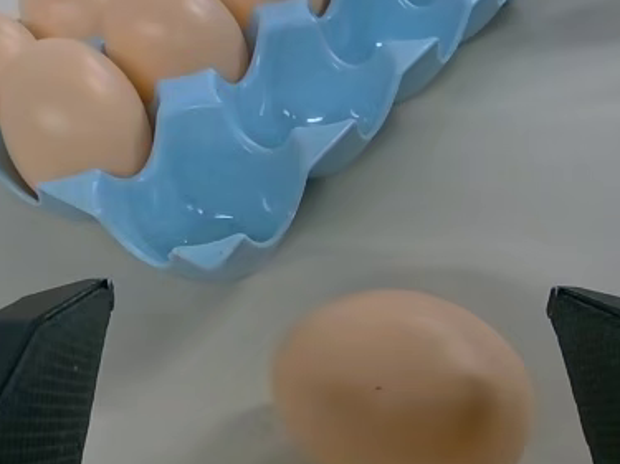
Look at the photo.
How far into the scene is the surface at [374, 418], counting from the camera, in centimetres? 11.4 cm from the camera.
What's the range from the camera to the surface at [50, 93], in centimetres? I'd say 17.4 cm.
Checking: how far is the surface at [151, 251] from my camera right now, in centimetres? Close to 16.9 cm.
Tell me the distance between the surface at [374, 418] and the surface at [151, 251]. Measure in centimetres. Looks like 8.2 cm.
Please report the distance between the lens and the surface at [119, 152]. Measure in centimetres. Roughly 17.7 cm from the viewpoint.
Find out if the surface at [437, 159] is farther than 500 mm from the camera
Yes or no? No
